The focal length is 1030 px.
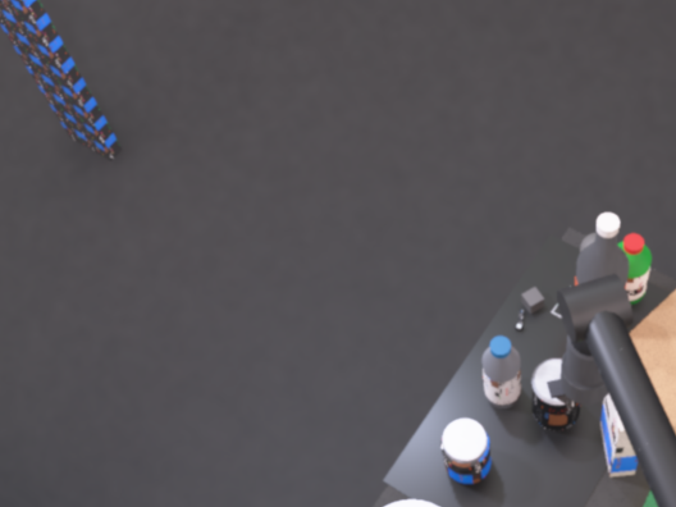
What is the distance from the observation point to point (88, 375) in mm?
2616

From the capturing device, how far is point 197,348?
2.607 metres

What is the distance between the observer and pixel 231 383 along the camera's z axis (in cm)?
254.2

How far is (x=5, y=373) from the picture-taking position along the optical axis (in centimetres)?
265.8

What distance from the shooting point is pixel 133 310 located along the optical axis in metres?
2.695

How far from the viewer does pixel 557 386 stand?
1.207 m

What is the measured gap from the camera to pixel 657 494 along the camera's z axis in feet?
3.009

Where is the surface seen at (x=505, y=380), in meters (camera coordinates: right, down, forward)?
(0.247, 0.188, 1.511)

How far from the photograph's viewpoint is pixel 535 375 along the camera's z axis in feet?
4.928

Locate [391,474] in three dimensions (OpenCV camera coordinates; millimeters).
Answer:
(81, 337, 1575)

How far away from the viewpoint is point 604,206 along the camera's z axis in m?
2.633
